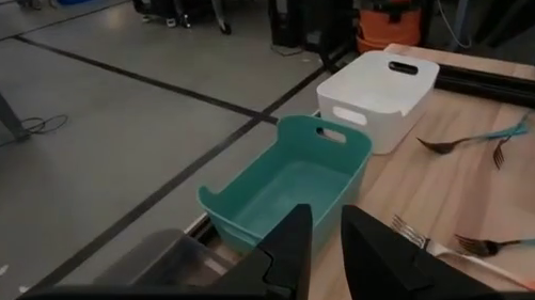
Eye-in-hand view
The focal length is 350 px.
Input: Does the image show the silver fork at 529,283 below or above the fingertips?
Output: below
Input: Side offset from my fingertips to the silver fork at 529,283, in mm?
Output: 226 to the right
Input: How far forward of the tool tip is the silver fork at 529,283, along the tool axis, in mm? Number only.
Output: 195
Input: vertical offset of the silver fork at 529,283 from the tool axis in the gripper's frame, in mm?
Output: 182 down
